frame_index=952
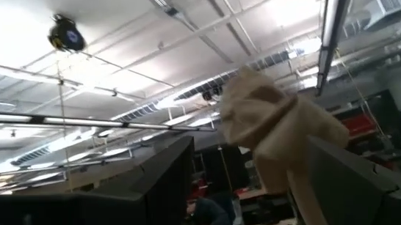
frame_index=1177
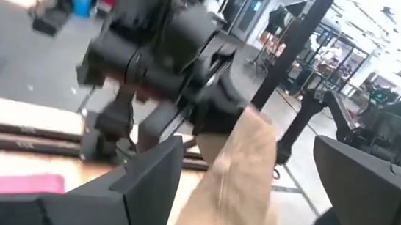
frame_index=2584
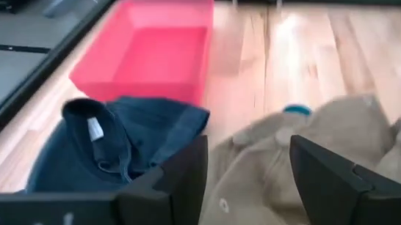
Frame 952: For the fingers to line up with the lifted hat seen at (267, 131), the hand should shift 1.9 centimeters right.
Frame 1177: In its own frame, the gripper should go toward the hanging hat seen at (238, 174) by 0.3 centimeters left and 6.5 centimeters down.
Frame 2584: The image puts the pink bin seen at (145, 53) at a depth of 46.8 centimeters.
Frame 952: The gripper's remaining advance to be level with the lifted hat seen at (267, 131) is 6.9 centimeters.
